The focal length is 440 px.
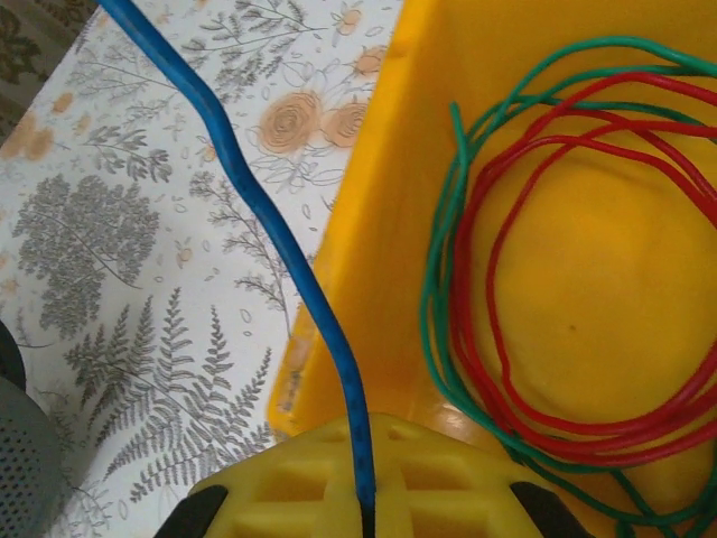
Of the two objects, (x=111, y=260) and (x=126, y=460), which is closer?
(x=126, y=460)

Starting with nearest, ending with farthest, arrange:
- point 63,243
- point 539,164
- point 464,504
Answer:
point 464,504
point 539,164
point 63,243

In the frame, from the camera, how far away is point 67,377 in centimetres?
25.3

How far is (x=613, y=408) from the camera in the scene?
5.54 inches

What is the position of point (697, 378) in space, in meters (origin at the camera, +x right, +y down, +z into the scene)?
(0.071, 0.023, 0.092)

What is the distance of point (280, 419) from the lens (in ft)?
0.342

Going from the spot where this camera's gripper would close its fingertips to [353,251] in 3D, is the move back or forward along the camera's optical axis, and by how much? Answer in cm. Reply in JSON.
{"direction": "forward", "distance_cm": 1.8}

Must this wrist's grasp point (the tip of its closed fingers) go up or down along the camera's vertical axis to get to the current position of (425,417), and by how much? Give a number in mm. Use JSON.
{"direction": "down", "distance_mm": 20}

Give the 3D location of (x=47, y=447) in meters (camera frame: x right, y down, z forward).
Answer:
(-0.147, 0.084, 0.202)

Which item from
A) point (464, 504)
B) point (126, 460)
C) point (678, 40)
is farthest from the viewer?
point (126, 460)

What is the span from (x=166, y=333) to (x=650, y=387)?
218 millimetres

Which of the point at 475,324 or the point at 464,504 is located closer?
the point at 464,504

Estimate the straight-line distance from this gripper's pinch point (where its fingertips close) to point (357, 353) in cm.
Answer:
3.0

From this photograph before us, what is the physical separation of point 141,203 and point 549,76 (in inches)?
9.45

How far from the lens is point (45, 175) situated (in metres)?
0.331

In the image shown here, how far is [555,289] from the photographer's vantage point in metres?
0.159

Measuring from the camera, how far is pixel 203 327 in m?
0.224

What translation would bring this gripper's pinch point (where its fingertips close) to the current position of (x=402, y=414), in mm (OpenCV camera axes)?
(14, 17, 65)

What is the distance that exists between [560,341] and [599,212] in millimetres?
50

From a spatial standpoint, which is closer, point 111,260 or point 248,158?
point 248,158

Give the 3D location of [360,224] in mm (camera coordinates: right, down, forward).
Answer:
(0, -11, 112)

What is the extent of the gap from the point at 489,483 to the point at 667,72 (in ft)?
0.417

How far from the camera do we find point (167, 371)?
22.4cm

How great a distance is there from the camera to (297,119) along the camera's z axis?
0.795 ft

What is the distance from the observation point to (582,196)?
0.538 ft

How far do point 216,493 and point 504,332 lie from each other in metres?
0.124
